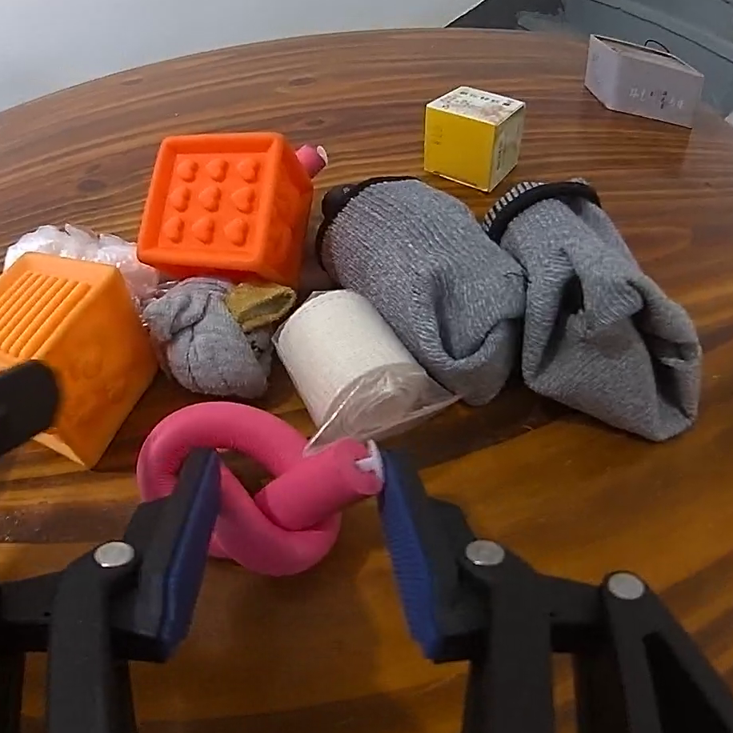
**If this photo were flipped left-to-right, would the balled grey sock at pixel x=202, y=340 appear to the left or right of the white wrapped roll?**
right

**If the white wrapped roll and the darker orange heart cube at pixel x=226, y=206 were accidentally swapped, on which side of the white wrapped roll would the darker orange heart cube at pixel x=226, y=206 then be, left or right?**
right

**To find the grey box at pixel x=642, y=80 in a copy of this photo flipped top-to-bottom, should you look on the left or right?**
right

